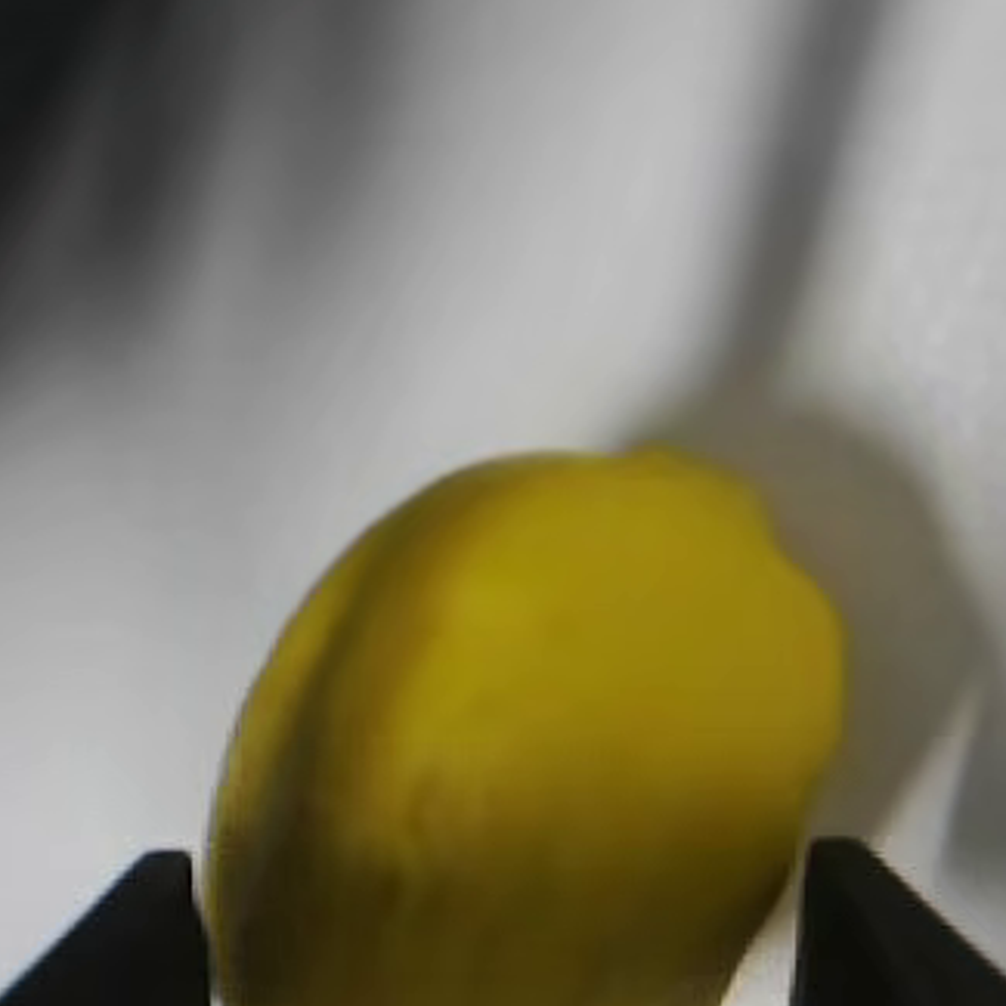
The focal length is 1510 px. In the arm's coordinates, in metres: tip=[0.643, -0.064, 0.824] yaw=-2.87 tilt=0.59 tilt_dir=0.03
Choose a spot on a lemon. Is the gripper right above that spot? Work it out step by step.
Lemon: pixel (530, 800)
Where the gripper would land: (702, 781)
Offset right in the image ≈ 0.008 m, after correcting for the viewing angle (in raw pixels, the point is left of the landing spot)
Offset up in the image ≈ 0.017 m
Image right, in the arm's axes = (cos(yaw), sin(yaw)) = (cos(-2.87), sin(-2.87)) = (-0.963, -0.268)
Image up, in the arm's axes = (-sin(yaw), cos(yaw)) = (0.268, -0.963)
Move = offset right × image right + offset up × image up = 0.008 × (-0.963, -0.268) + 0.017 × (0.268, -0.963) = (-0.003, -0.019) m
Goal = tip + move = (0.643, -0.064) + (-0.003, -0.019) = (0.640, -0.083) m
Distance to move = √((-0.003)² + (-0.019)²) = 0.019 m
Lined up (within 0.02 m)? 0.019 < 0.02, so yes
